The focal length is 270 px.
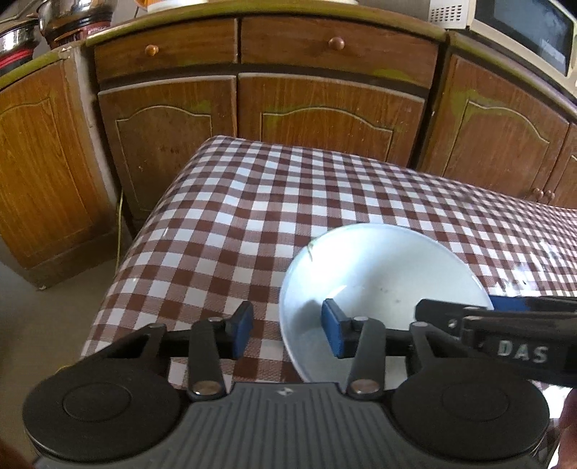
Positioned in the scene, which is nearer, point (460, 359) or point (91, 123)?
point (460, 359)

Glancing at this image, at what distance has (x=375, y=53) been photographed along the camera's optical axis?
0.367 meters

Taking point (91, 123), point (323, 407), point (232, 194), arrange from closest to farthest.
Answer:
1. point (323, 407)
2. point (232, 194)
3. point (91, 123)

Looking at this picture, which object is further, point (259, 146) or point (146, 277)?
point (259, 146)

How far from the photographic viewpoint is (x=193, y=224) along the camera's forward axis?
0.782ft

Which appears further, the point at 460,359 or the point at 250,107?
the point at 250,107

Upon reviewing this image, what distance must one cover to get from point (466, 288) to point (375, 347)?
106 millimetres

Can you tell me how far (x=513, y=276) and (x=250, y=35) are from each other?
21.66 inches

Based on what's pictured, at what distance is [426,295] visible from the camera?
162 mm

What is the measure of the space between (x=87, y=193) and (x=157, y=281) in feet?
2.082

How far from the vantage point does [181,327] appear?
0.169 meters

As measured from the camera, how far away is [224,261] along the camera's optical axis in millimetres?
216

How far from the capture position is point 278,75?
0.426m

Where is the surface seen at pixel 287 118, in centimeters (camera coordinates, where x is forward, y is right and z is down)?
(48.3, 0.0, -24.7)

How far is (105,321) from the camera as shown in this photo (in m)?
0.164

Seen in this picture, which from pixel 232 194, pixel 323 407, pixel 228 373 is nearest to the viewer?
pixel 323 407

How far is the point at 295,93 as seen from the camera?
17.60 inches

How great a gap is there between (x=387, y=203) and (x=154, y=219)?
26.0cm

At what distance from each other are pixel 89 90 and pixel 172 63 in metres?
0.266

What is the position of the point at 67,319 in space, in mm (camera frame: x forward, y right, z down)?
(588, -668, 229)

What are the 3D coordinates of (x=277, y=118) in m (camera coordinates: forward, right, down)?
(0.487, -0.018, -0.247)

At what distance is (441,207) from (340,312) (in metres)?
0.258

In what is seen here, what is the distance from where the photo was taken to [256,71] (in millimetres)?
428
